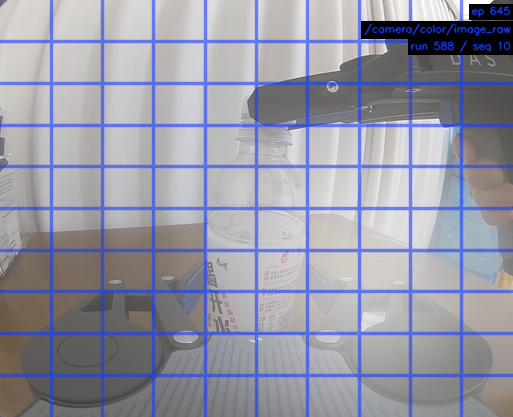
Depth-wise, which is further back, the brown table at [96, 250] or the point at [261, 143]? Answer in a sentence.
The brown table at [96, 250] is further.

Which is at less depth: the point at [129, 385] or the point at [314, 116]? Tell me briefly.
The point at [129, 385], by the look of it.

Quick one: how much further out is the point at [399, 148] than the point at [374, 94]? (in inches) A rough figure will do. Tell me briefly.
About 25 in.

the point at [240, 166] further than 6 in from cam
no

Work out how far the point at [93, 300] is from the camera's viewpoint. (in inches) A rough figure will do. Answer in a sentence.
It's 3 in away.

